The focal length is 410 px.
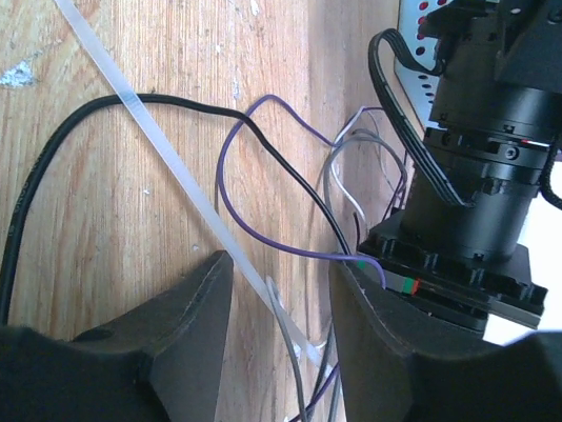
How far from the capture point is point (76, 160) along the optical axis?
105 millimetres

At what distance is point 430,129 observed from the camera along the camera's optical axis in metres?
0.203

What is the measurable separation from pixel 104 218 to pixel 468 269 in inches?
5.85

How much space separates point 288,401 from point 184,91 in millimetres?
153

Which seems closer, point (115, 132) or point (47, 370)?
point (47, 370)

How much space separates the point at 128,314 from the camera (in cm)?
8.8

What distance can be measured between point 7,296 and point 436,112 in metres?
0.186

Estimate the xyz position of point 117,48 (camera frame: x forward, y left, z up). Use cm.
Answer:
(11.5, 4.5, 4.5)

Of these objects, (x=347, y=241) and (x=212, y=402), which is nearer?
(x=212, y=402)

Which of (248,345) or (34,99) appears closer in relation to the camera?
(34,99)

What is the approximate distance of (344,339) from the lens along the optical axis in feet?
0.388

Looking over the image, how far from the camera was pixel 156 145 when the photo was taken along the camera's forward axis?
12.8 centimetres

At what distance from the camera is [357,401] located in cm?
9.8

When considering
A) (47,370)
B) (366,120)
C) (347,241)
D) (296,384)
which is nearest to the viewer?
(47,370)

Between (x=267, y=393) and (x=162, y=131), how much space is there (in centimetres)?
12.5

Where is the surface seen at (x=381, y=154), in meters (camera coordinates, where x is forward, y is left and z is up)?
(0.325, -0.080, 0.045)

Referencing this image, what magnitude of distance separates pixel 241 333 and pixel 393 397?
4.24 inches

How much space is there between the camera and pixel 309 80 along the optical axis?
218 millimetres

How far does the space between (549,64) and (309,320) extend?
158 mm

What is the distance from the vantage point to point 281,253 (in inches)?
7.66

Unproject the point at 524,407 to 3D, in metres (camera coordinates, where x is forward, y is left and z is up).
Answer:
(0.037, -0.022, -0.018)

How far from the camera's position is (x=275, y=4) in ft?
0.615

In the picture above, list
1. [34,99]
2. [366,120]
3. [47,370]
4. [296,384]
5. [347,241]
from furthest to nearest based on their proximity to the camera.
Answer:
[366,120]
[347,241]
[296,384]
[34,99]
[47,370]
